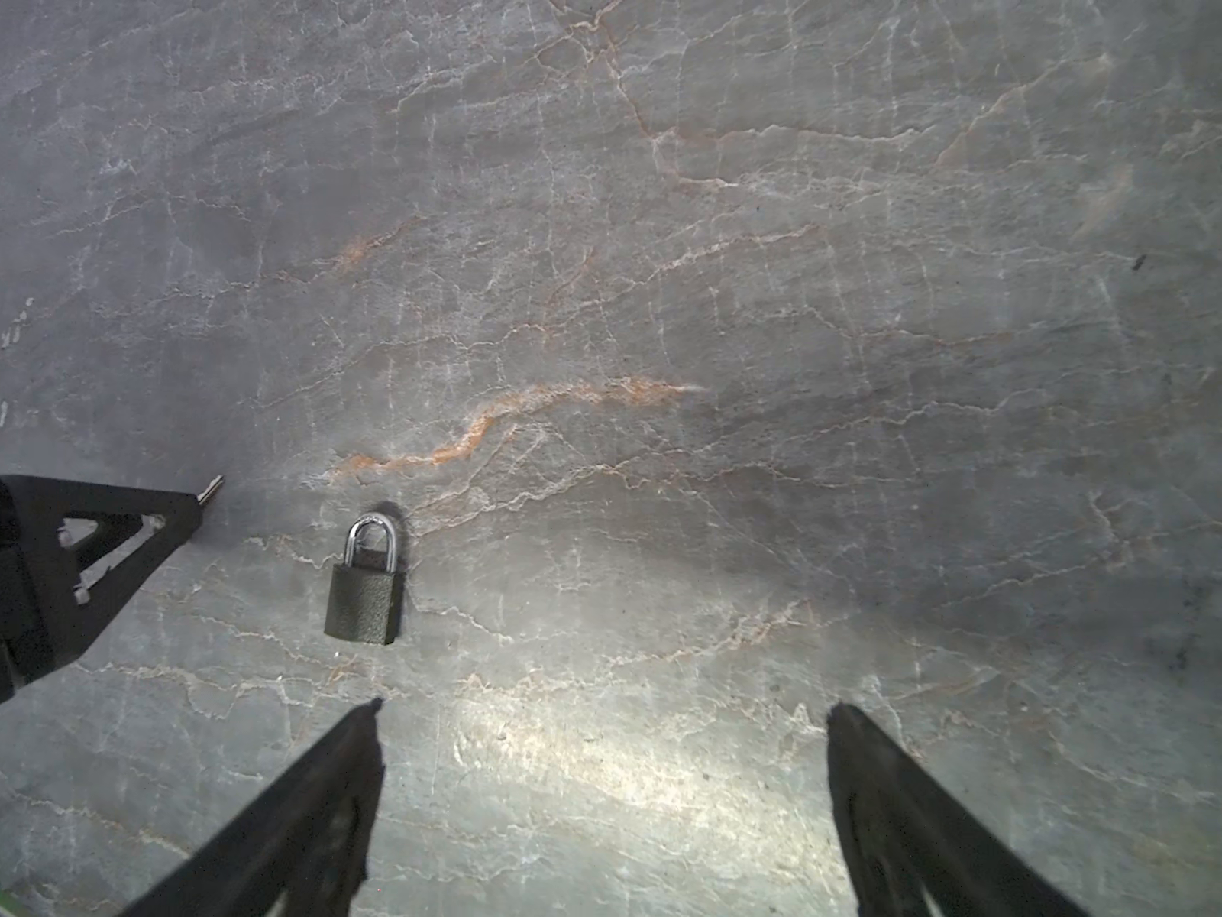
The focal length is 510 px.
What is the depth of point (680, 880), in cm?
18.1
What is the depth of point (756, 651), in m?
0.18
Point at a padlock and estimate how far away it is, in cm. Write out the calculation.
Pixel: (363, 609)
Edge pixels: (332, 572), (402, 582)
Apparent span = sqrt((402 - 332)^2 + (582 - 572)^2) = 71 px
Actual span ≈ 3.2 cm
Depth = focal length * actual span / apparent span = 510 * 3.2 / 71 = 23.0 cm
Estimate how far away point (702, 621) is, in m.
0.19
